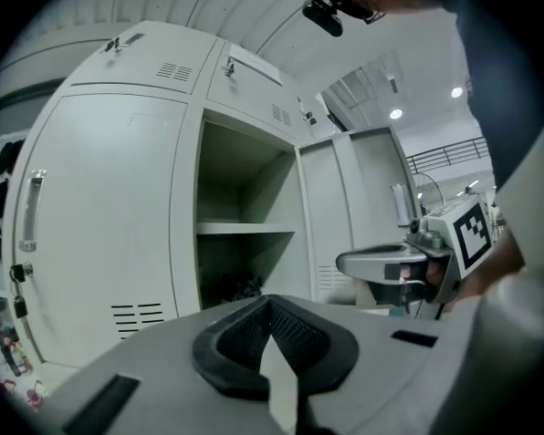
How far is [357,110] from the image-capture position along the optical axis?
3696mm

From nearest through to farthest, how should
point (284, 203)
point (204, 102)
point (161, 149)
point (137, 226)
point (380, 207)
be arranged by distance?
point (137, 226)
point (161, 149)
point (204, 102)
point (380, 207)
point (284, 203)

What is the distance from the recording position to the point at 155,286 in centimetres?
12.0

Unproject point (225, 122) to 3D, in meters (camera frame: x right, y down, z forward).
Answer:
(-0.092, -0.195, 0.242)

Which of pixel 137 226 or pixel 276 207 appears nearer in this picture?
pixel 137 226

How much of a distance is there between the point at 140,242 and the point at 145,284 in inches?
1.95

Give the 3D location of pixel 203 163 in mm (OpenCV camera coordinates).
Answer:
(-220, -176, 400)

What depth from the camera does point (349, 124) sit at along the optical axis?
3895 mm

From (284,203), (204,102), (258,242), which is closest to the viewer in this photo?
(204,102)

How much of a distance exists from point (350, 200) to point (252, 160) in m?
0.299

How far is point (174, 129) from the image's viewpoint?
6.43 inches

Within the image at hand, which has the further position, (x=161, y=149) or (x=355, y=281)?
(x=355, y=281)

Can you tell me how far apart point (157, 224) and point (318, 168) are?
0.349 m

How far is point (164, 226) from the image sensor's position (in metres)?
0.141

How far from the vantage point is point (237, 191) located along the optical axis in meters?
0.656

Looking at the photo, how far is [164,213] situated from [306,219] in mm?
285

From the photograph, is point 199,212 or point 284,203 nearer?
point 284,203

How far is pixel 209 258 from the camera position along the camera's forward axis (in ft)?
1.722

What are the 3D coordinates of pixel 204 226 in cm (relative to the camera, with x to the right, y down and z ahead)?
(-11.1, 1.5, 21.3)

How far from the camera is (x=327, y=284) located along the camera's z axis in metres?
0.296

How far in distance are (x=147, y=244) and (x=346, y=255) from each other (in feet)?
0.798

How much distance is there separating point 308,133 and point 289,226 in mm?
331

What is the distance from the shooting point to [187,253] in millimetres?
152
